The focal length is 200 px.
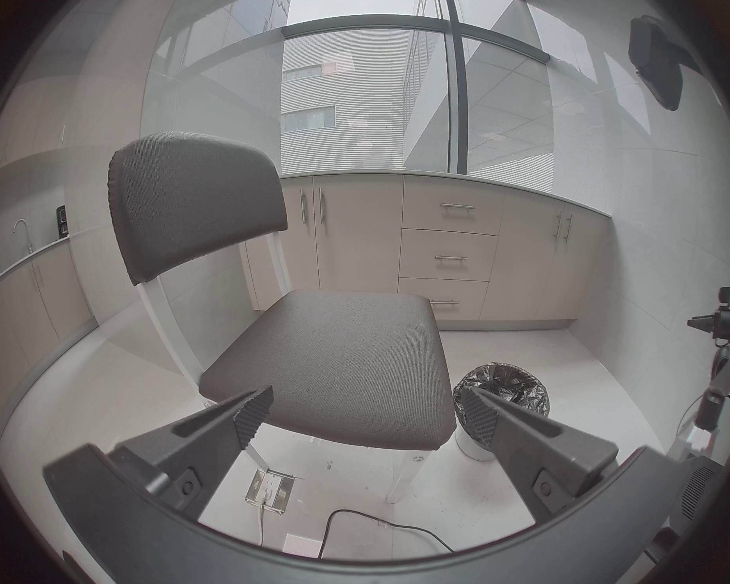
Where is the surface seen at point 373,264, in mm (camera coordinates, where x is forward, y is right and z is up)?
(900, 41, 122)

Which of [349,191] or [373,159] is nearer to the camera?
[349,191]

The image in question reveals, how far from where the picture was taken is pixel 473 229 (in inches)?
31.14

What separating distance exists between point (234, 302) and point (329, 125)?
4.019ft

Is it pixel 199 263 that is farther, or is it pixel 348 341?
pixel 199 263

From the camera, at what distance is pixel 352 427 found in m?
0.196

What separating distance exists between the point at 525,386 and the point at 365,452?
0.516m

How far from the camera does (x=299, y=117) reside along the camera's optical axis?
1.054m

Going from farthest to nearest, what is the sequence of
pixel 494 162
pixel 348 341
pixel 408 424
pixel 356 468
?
pixel 494 162, pixel 356 468, pixel 348 341, pixel 408 424

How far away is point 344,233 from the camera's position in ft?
2.780

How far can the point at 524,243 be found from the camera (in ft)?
2.585

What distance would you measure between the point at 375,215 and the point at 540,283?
0.927 meters

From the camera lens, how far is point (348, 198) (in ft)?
2.569

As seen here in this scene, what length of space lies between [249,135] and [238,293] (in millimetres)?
855

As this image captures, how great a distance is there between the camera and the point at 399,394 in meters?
0.230

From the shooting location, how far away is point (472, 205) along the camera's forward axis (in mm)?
746

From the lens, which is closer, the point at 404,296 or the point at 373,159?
the point at 404,296

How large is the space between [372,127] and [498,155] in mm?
833

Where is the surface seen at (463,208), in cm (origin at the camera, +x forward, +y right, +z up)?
(75.7, 41.3, 34.8)

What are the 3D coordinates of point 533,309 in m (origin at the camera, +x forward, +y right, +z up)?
(0.929, 0.946, -0.097)

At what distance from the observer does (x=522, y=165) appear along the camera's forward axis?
1.007 metres

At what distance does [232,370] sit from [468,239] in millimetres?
922

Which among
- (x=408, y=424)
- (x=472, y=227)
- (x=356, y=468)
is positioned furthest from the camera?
(x=472, y=227)
